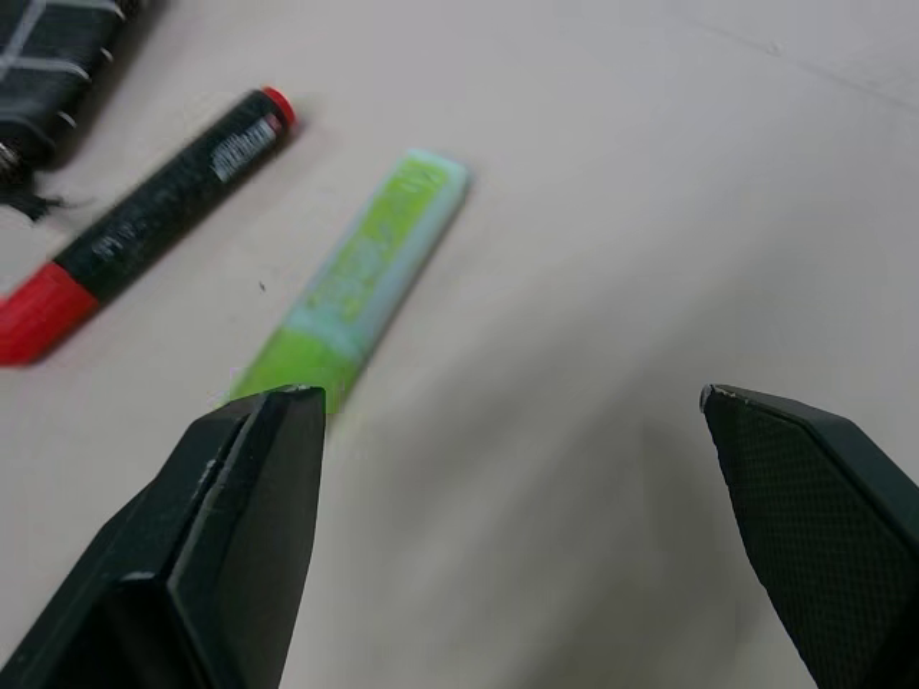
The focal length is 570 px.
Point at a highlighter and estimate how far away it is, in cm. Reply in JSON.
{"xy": [326, 336], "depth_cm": 14.4}
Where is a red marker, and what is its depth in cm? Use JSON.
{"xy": [117, 250], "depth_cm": 15.5}
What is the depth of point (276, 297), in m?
0.168
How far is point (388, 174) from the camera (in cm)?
18.6
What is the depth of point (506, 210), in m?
0.178
